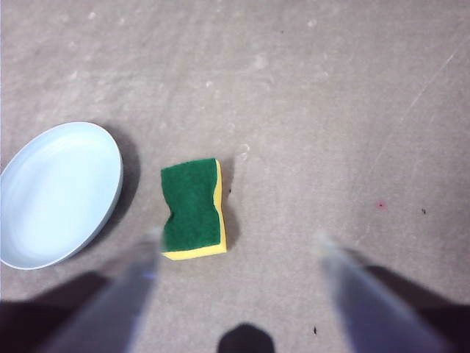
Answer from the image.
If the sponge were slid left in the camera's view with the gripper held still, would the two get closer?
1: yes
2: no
2: no
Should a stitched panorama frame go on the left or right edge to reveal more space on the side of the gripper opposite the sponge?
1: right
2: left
1: right
